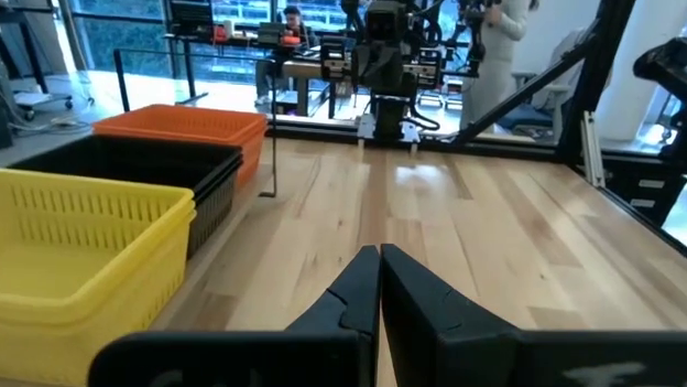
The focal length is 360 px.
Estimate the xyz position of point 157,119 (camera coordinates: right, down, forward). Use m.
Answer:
(-0.225, -0.089, 0.432)

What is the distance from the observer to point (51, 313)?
140 mm

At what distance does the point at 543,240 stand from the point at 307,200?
31.2cm

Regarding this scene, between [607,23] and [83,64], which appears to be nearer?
[607,23]

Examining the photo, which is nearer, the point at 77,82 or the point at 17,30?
the point at 17,30

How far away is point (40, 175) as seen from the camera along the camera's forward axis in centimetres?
23.9

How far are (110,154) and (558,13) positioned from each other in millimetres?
3126

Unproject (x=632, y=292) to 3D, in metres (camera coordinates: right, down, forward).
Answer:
(0.299, 0.103, 0.362)

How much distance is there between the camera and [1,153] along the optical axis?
8.880ft

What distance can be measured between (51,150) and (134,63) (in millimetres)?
4764

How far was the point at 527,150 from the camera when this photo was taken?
2.416 feet

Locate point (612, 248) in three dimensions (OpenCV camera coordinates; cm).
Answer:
(33.7, 6.9, 44.0)

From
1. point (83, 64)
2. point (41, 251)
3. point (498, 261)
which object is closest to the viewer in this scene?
point (41, 251)

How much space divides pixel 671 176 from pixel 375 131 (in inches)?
23.71

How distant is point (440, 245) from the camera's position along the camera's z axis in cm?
42.1

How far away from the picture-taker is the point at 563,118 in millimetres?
717

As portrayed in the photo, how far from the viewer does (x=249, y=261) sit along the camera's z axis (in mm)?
368

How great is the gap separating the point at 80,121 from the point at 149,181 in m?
4.03

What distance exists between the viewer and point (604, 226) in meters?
0.49

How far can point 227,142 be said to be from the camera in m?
0.35

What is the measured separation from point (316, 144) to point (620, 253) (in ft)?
1.72

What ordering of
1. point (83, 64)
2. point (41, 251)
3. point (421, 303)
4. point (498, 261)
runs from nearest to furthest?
point (421, 303) → point (41, 251) → point (498, 261) → point (83, 64)

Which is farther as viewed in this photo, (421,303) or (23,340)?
(23,340)
